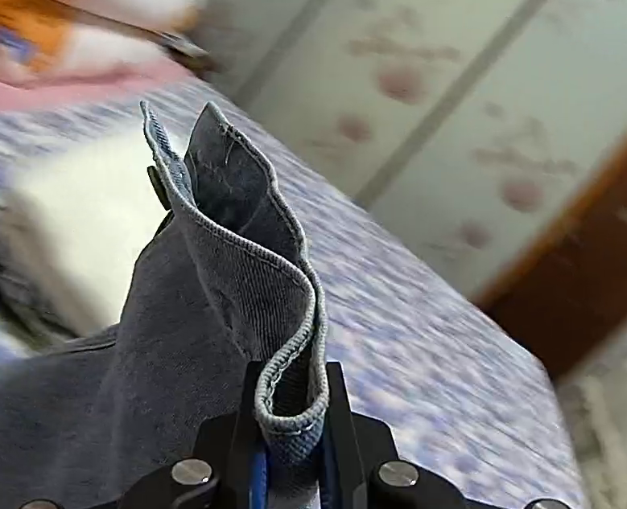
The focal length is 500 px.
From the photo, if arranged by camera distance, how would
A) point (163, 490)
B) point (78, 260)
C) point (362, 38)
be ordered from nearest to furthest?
point (163, 490), point (78, 260), point (362, 38)

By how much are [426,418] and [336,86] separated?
1.42 metres

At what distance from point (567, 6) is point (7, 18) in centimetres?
187.1

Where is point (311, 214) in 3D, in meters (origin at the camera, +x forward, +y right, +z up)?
(1.136, -0.005, 0.093)

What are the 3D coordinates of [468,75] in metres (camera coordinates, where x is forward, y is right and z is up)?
(1.754, 0.602, 0.689)

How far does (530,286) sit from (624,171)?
0.70m

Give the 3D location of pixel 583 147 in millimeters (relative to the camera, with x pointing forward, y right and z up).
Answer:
(1811, 1132, 443)

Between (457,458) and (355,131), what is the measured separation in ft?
4.71

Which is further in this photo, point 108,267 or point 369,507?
point 108,267

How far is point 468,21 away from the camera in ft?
5.45

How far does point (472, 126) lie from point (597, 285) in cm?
102.0

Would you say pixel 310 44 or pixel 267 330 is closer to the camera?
pixel 267 330

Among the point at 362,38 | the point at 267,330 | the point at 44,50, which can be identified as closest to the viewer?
the point at 267,330

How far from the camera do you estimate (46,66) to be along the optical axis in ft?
1.97

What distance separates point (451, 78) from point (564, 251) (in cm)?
95.1

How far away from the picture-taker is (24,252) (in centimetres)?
33.0

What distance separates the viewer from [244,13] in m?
1.77

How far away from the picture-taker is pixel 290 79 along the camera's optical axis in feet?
6.10

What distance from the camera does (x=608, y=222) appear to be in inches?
77.77

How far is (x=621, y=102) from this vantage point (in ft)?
5.56

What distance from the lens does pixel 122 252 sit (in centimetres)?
39.0

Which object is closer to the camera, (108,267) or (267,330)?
(267,330)

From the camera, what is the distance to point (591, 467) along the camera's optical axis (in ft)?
4.21
